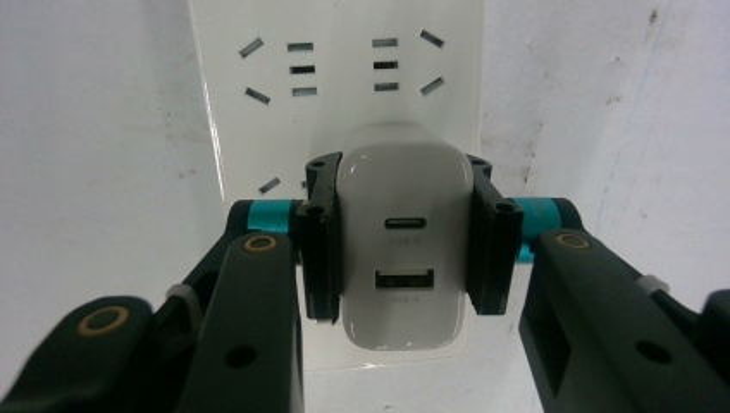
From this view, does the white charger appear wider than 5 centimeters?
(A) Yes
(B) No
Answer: (B) No
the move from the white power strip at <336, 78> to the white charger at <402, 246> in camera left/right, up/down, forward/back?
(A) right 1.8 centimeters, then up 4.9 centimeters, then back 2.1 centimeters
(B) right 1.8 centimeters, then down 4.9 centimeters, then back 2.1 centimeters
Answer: (B) right 1.8 centimeters, then down 4.9 centimeters, then back 2.1 centimeters
